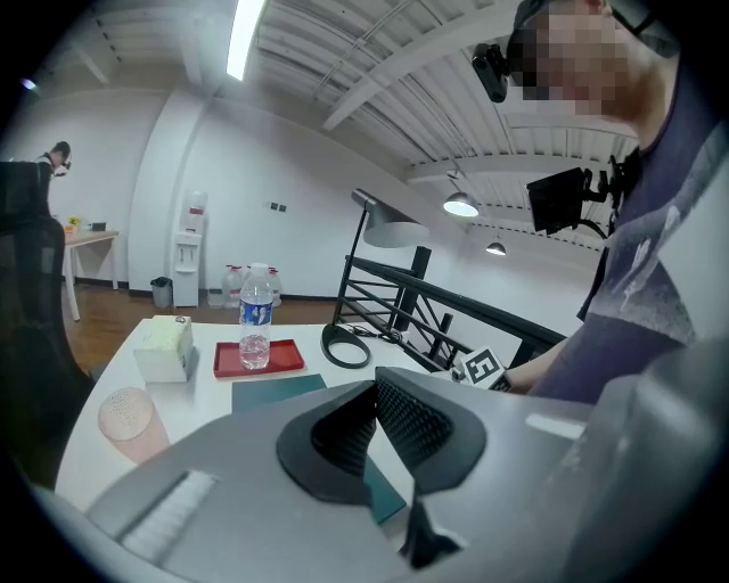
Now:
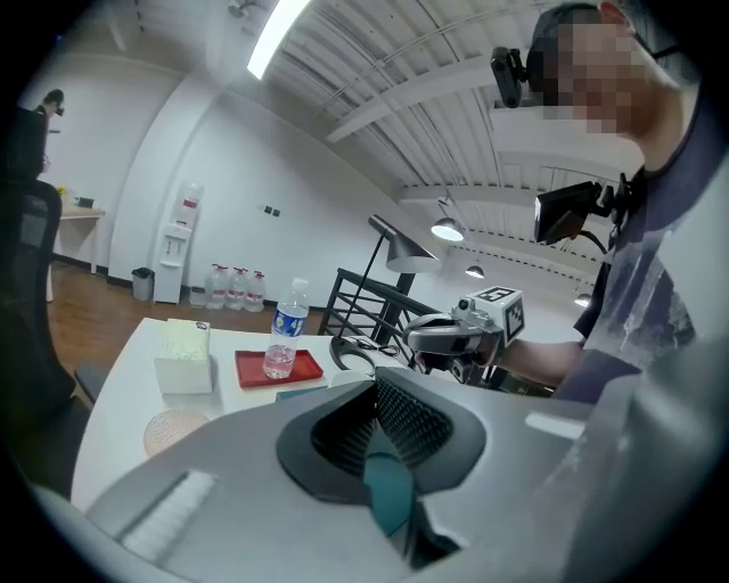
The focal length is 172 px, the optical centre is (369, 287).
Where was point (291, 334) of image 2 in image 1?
[254, 322]
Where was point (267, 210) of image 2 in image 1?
[273, 206]
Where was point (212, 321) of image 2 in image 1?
[231, 320]
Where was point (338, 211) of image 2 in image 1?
[345, 198]
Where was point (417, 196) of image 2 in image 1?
[426, 173]
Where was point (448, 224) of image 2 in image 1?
[460, 199]
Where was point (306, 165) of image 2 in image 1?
[306, 157]
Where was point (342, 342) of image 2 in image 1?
[335, 330]
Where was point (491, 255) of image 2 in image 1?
[512, 230]
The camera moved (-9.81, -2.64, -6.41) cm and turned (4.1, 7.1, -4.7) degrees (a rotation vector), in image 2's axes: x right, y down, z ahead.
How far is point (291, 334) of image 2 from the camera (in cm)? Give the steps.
Same point in image 1: (254, 322)
Lens distortion: too large to triangulate
Estimated depth ~ 31.7 cm
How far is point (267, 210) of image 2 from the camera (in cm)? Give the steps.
Same point in image 1: (273, 206)
Lens distortion: too large to triangulate
Estimated depth ~ 203.2 cm
